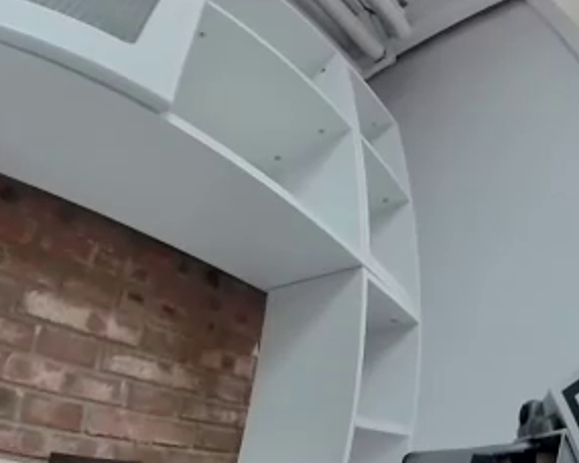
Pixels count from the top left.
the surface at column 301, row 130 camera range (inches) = 29.6
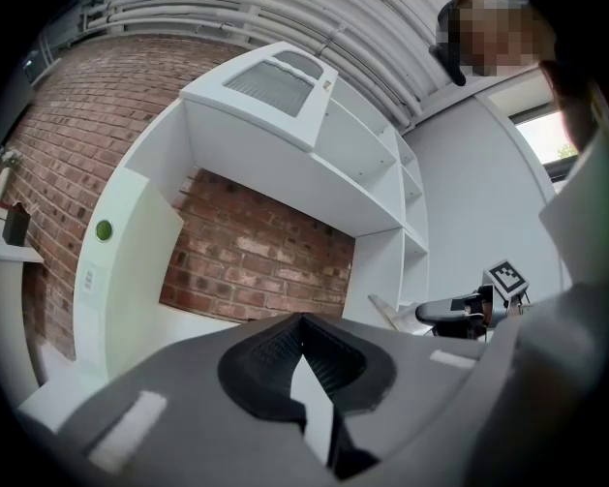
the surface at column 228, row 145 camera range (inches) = 11.3
